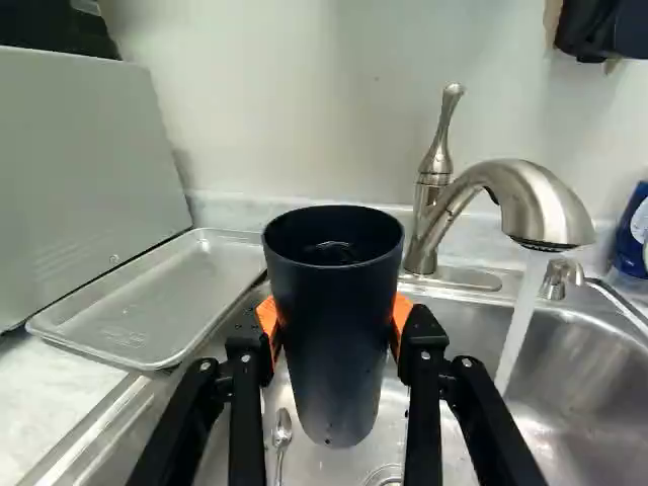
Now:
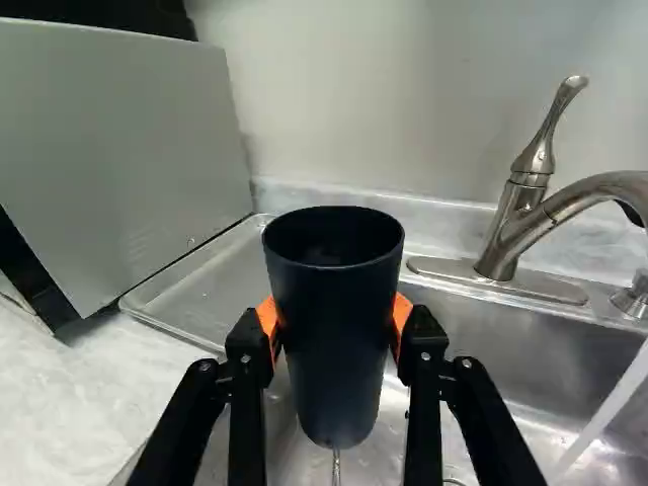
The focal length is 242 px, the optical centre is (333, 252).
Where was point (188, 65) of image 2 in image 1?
[107, 81]
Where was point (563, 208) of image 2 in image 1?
[454, 200]
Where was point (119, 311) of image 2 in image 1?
[26, 333]
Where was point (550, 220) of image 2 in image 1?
[447, 212]
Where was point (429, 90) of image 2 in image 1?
[349, 105]
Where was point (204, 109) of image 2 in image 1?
[126, 124]
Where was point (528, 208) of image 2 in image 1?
[434, 204]
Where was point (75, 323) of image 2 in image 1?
out of view
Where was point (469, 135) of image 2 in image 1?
[388, 144]
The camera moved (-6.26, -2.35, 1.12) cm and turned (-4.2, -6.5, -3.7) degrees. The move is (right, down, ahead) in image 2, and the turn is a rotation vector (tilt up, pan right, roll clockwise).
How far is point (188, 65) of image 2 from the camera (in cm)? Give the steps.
Match in image 1: (107, 81)
Lens distortion: too large to triangulate
Estimated depth ≈ 34.4 cm
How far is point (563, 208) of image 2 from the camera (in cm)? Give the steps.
Match in image 1: (454, 200)
Lens distortion: small
Corrected for the turn = (454, 200) rotated by (4.2, 6.5, 3.7) degrees = (497, 186)
Parallax in x = 497 − 563 = -66 px
Pixels from centre = 497 − 333 = 164 px
Depth = (focal length × move right − pixels from centre × move ahead) / parallax = (242 × (-6.26) − 164 × 1.12) / (-66) = (-1514.92 − 183.68) / (-66) = -1698.6 / (-66) = 25.7 cm
